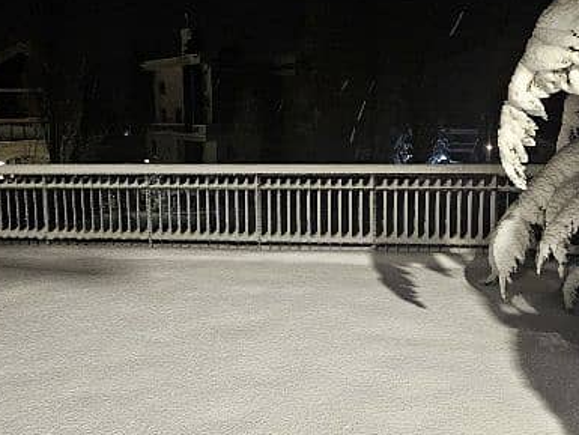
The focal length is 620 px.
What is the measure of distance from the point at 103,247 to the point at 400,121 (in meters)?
27.1

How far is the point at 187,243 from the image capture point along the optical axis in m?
8.55

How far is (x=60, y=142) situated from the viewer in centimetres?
2783

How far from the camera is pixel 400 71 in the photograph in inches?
1300

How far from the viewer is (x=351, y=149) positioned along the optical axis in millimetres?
34744

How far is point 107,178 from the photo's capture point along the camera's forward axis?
8.43 metres

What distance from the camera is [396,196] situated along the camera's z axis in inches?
307

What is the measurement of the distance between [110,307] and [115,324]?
49 cm

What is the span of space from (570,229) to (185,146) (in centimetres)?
3007

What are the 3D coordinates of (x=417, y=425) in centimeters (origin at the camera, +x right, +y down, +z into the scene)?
(79, 126, 387)

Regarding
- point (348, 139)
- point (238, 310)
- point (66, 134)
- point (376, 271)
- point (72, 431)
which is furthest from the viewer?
point (348, 139)

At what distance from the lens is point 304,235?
27.3 ft

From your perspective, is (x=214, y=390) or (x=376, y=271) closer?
(x=214, y=390)

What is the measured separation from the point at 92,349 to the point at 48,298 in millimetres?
1593

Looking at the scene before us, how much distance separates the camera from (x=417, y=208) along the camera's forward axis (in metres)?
7.82

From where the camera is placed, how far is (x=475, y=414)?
3.98m

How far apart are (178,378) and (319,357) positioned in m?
1.06

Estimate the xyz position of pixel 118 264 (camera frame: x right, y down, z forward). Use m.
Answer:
(-2.08, 0.55, 7.89)

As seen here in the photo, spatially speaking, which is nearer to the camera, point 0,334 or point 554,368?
point 554,368

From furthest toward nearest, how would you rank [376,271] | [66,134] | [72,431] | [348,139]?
[348,139], [66,134], [376,271], [72,431]

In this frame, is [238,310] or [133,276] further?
[133,276]

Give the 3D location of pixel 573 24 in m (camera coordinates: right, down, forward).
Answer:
(1.87, -1.26, 3.84)

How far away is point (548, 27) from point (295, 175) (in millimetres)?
4566
